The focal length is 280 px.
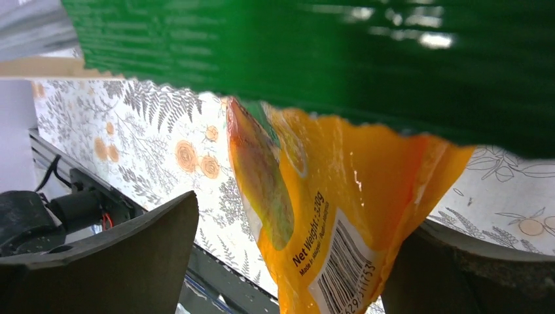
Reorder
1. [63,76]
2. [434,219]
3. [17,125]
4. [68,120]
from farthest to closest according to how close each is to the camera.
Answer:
[17,125]
[68,120]
[434,219]
[63,76]

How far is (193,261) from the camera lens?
0.381m

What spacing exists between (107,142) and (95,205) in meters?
0.109

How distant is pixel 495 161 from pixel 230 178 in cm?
23.1

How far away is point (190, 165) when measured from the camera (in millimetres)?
339

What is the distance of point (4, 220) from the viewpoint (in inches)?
14.52

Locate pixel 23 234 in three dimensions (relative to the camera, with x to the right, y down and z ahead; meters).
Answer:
(-0.336, 0.097, 0.367)

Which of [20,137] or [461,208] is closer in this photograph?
[461,208]

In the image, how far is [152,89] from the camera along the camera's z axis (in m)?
0.348

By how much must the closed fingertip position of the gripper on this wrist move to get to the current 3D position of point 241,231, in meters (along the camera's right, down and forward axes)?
(-0.042, 0.061, 0.165)

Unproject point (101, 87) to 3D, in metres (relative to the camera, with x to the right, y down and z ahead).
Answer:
(-0.263, -0.108, 0.413)

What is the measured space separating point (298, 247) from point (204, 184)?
244 mm

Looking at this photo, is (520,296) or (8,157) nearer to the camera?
(520,296)

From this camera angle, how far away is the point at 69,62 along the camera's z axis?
0.182 meters

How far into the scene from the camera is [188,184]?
1.145ft

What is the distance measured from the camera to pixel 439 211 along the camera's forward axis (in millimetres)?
199

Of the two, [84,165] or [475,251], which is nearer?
[475,251]

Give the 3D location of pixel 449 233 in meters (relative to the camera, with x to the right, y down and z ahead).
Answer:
(0.052, 0.023, 0.086)

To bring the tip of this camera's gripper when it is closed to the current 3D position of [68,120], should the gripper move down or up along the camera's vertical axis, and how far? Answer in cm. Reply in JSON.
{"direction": "up", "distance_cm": 8.9}

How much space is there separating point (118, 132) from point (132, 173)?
6.3 centimetres

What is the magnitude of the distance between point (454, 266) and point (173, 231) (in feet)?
0.318

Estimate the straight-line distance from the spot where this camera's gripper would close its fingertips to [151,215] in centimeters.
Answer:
6.5

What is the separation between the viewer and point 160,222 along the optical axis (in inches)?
3.98

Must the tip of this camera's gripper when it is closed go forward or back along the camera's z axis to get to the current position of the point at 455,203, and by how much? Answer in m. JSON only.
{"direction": "forward", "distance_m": 0.043}

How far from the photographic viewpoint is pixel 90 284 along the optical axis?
0.065 m

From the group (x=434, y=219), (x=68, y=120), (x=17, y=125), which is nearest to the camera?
(x=434, y=219)

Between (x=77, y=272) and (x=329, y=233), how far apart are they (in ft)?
0.214
